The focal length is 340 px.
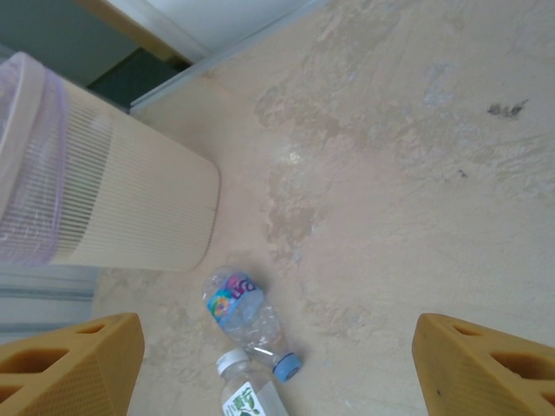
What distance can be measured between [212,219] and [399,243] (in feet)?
1.009

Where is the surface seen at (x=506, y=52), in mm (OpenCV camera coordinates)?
(241, -160, 353)

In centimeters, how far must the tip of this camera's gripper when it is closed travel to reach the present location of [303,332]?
34.3

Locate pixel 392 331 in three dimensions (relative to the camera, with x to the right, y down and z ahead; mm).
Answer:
(121, 130, 351)

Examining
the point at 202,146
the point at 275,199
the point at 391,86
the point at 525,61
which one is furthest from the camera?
the point at 202,146

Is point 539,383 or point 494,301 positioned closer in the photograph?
point 539,383

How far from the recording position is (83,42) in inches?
113.69

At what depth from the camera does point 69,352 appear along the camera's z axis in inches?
2.73

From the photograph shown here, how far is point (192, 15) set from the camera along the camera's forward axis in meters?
0.700

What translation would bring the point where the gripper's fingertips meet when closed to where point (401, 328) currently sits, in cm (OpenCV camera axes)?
(12.8, 9.2, 25.3)

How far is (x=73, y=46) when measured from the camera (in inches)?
115.10

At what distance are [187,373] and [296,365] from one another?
8.48 inches

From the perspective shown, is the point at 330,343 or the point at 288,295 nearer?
the point at 330,343

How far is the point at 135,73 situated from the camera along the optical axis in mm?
2909

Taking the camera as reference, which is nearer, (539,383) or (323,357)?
(539,383)

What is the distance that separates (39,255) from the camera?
37.2 centimetres

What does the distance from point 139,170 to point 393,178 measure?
0.328 m

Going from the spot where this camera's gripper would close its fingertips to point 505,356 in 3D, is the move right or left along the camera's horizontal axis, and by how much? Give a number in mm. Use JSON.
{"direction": "right", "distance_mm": 47}

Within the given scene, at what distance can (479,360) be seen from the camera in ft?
0.216

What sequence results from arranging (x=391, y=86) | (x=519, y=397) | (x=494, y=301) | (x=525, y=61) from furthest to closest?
(x=391, y=86) → (x=525, y=61) → (x=494, y=301) → (x=519, y=397)

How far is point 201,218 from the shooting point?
54.8cm

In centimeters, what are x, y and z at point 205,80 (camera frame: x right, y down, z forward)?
(-14.2, -25.7, 69.6)

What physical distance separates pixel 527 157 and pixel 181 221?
435 millimetres

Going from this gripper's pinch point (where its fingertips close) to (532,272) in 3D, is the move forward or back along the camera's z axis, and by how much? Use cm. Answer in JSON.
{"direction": "forward", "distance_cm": 20.0}

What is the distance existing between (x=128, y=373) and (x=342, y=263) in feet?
1.117

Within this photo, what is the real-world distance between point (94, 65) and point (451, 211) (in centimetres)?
363.8

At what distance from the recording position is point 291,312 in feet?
1.411
